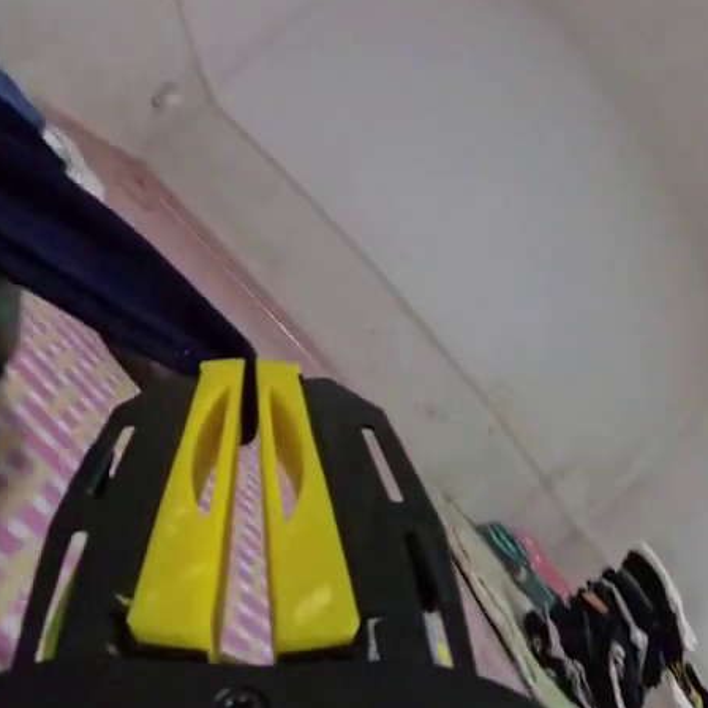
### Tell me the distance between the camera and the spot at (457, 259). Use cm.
216 cm

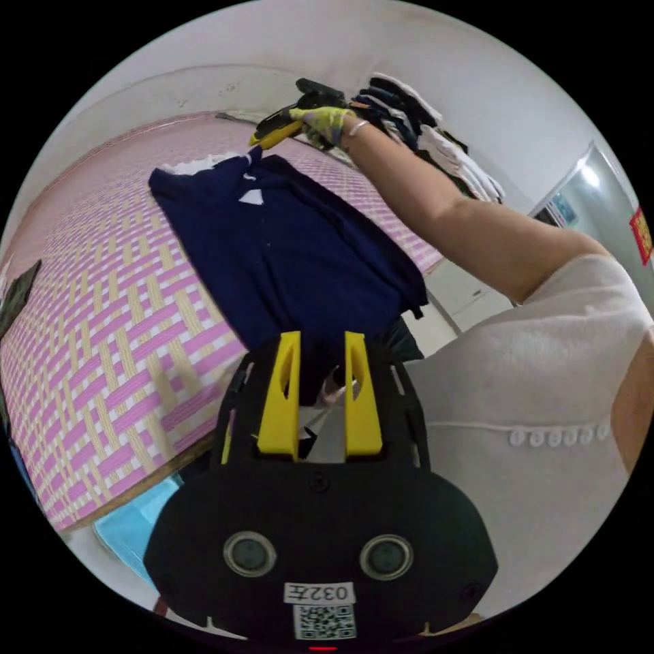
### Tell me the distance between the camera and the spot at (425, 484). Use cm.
4 cm

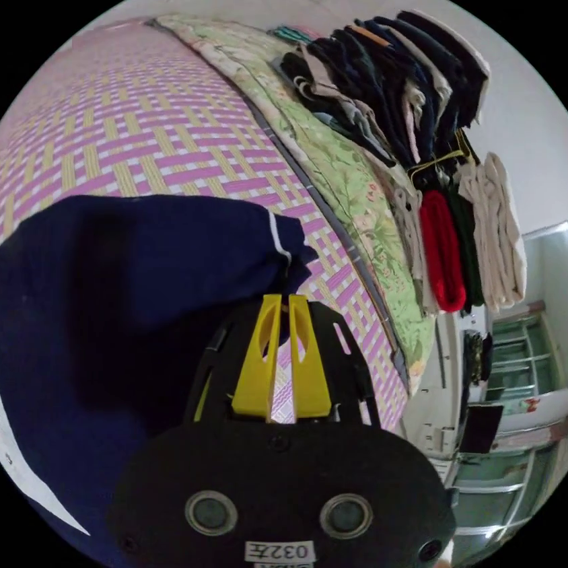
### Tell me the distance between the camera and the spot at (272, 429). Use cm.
5 cm

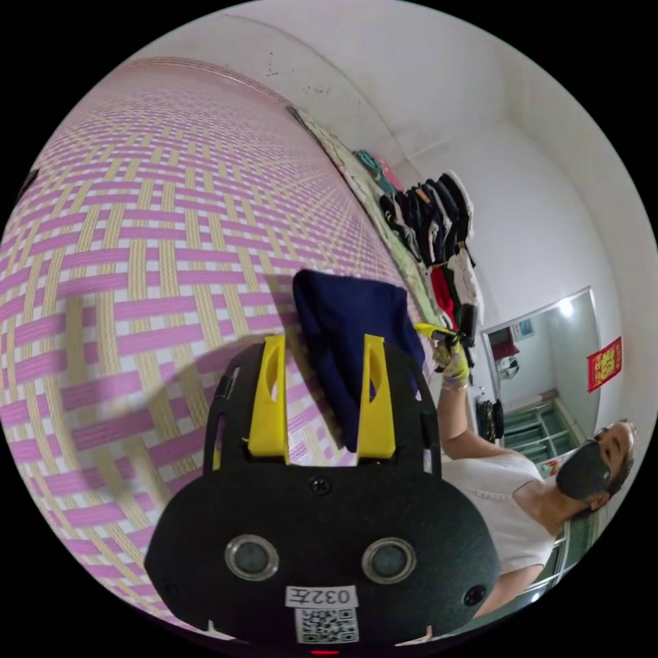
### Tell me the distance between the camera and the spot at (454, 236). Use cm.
97 cm

